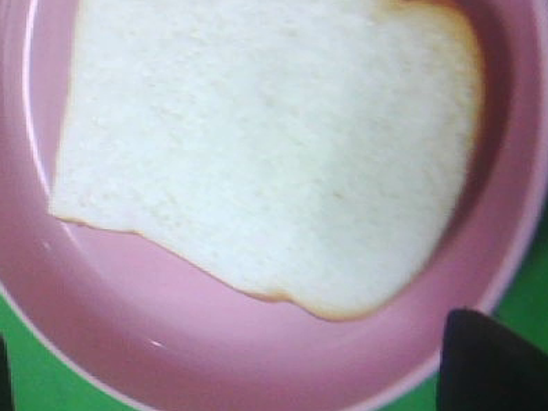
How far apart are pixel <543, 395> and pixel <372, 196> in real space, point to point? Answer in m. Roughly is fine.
Measured in 3D, the distance from pixel <543, 395> to pixel <372, 196> is 0.10m.
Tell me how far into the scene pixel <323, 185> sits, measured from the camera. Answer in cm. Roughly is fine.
The camera is separated from pixel <323, 185> by 19cm.
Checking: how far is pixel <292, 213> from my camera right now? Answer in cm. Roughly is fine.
In camera coordinates, pixel <292, 213> has a depth of 20cm.
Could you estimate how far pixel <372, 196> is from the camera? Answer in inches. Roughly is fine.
From the viewpoint of this photo, pixel <372, 196> is 7in away.
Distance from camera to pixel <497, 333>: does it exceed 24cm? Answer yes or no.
no
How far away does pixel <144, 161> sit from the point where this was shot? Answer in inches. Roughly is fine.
Pixel <144, 161> has a depth from the camera of 9in.
